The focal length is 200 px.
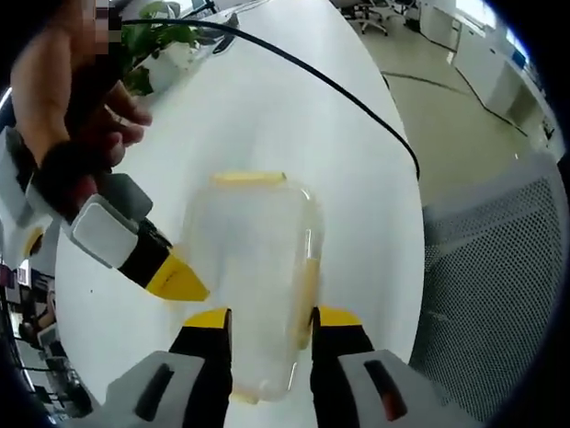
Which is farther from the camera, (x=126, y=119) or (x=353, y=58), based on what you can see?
(x=353, y=58)

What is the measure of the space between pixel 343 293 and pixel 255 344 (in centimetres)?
10.9

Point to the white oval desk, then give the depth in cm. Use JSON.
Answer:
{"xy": [293, 115], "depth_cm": 25.5}

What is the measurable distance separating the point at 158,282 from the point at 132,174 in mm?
367

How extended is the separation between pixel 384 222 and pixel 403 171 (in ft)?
0.230

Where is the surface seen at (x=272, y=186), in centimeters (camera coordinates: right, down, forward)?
(-1.5, -3.2, 22.7)

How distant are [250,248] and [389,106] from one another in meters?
0.280

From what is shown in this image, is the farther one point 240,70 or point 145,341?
point 240,70

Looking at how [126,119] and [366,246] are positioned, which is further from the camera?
[366,246]

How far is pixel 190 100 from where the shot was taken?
13.34 inches

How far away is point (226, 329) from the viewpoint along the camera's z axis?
7.6 centimetres

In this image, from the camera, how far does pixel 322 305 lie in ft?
0.576

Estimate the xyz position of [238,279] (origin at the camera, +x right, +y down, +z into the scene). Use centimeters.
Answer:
(-5.1, 7.1, 20.1)

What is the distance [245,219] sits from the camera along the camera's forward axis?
8.70 inches

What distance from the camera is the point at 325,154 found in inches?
8.86

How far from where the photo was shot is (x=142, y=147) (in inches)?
13.23

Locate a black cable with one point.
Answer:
(342, 90)

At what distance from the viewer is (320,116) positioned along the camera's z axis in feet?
0.805

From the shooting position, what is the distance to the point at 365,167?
209 millimetres
